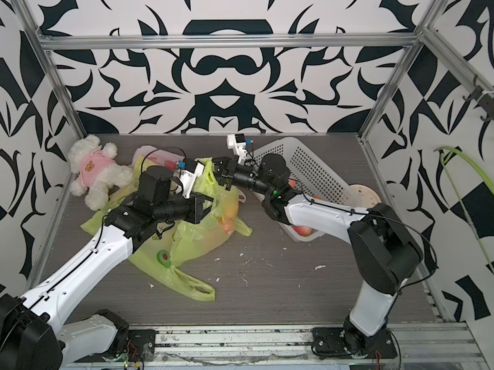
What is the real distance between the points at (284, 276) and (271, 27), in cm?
76.1
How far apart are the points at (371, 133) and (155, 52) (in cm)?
91.5
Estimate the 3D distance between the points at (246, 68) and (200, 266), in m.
0.68
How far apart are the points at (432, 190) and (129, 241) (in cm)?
89.4
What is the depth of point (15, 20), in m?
0.87
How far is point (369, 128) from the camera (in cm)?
122.0
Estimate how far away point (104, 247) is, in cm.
50.7
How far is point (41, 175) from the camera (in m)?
0.99
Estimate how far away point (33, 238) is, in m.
0.95
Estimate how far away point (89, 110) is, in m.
1.18
